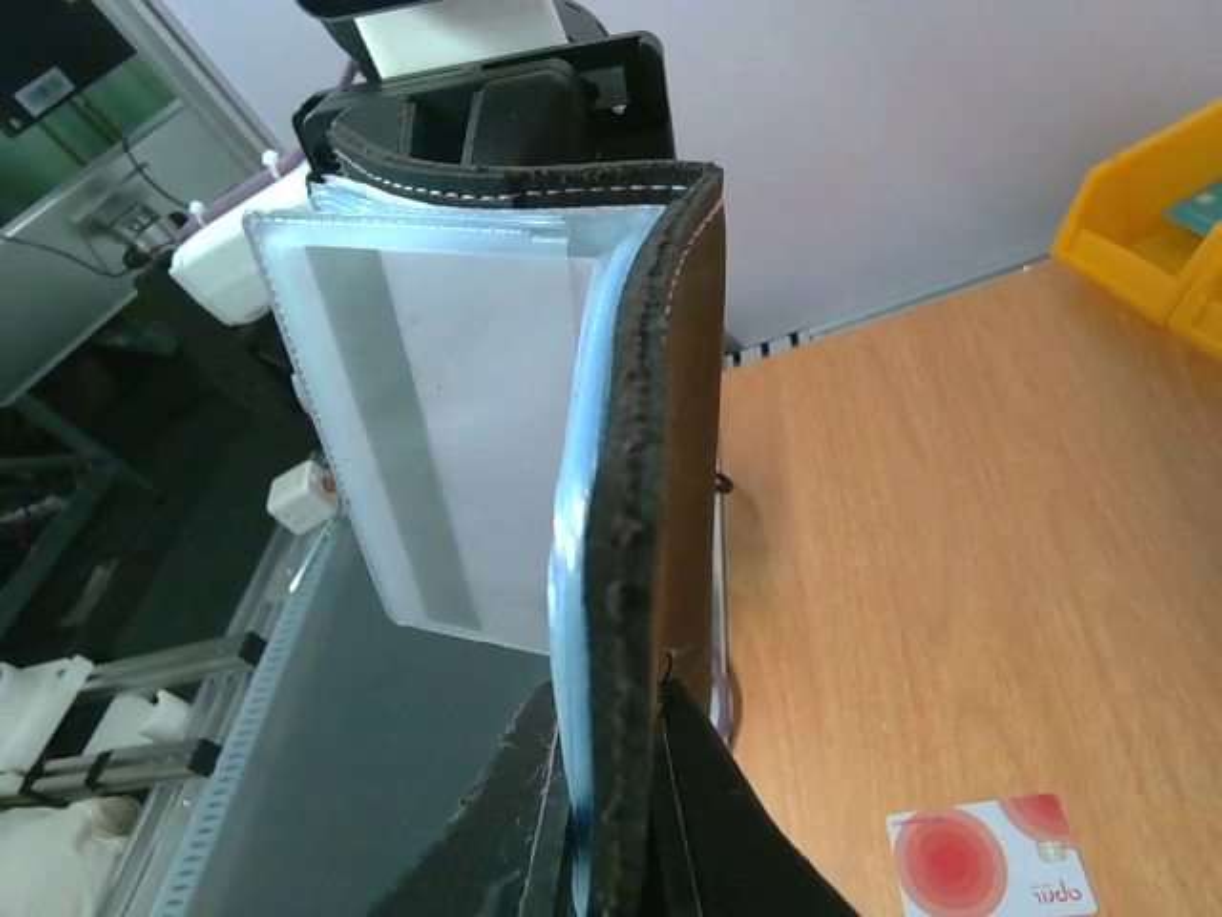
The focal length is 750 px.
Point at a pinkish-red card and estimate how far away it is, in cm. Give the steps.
Position in the image: (999, 858)
Edge pixels: (900, 877), (1078, 853)
Size in pixels = √((1078 - 900)² + (877 - 853)²) = 180 px
True size ≈ 8.4 cm
Depth = focal length · true size / size in pixels = 750 · 8.4 / 180 = 35.0 cm
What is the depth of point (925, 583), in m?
0.483
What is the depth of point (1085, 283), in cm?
57.8
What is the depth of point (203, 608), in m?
2.560
